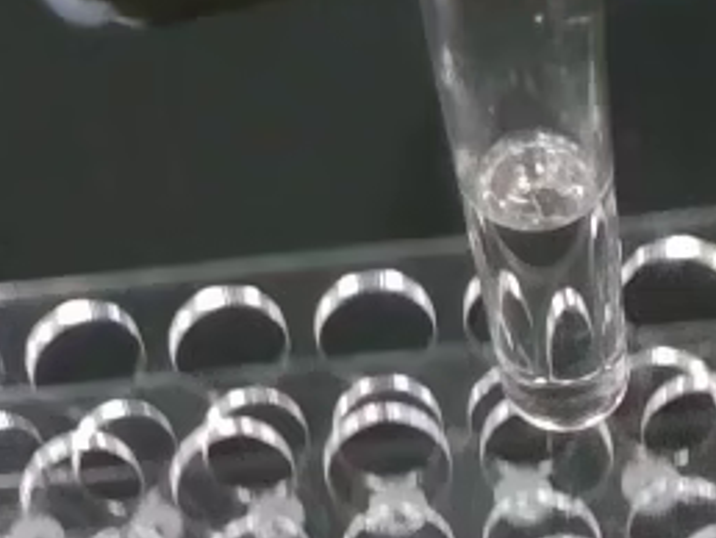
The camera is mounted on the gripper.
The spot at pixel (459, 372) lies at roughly 34.1 centimeters from the camera.
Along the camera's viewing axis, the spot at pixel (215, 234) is 37.2 centimeters out.
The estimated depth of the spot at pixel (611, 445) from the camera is 33.0 centimeters.
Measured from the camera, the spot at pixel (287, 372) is 33.9 centimeters away.
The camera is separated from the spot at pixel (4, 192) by 38.2 centimeters.
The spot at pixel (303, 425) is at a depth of 33.8 centimeters.
